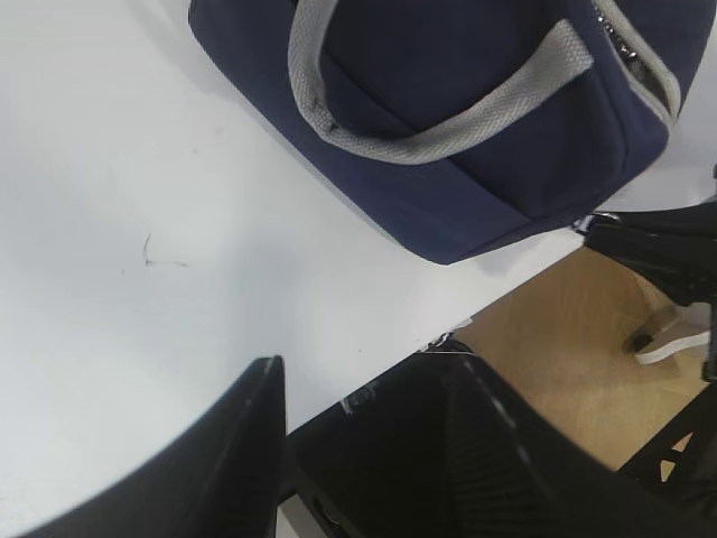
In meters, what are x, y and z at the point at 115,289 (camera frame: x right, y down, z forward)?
(-0.151, 0.025, 0.345)

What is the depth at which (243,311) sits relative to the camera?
0.366 meters

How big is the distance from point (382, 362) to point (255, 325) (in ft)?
0.311

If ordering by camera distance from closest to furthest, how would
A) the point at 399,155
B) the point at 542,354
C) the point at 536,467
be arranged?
the point at 536,467, the point at 399,155, the point at 542,354

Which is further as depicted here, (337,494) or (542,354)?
(542,354)

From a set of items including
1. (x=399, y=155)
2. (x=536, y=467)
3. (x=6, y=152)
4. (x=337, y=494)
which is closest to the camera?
(x=536, y=467)

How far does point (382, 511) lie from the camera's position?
709 millimetres

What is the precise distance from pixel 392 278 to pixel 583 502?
1.088 ft

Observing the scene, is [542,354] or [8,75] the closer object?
[8,75]

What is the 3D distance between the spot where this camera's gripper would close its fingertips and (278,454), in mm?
22

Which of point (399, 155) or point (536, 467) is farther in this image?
point (399, 155)

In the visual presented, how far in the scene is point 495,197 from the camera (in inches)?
10.66

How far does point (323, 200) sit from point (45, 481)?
0.243 metres

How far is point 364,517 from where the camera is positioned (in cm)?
71.6

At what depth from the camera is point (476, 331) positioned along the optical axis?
127.5cm

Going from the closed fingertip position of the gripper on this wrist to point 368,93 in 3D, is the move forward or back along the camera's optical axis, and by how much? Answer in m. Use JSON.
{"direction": "forward", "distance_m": 0.135}

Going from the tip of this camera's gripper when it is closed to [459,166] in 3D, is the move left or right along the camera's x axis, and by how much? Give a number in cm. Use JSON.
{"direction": "right", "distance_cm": 4.7}

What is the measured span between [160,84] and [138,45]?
2.8 cm

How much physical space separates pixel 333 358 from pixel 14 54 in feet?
0.910

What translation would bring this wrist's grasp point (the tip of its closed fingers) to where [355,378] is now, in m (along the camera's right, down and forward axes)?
(-0.005, 0.055, 0.268)

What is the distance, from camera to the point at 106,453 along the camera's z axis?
34.0cm

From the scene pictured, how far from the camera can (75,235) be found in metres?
0.340

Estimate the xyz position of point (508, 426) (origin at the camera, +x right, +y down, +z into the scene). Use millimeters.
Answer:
(24, 28, 87)

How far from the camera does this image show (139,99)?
355 millimetres

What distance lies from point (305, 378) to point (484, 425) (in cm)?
29.6

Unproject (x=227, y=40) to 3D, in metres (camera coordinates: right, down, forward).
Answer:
(-0.069, -0.111, 0.293)

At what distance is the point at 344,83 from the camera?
255mm
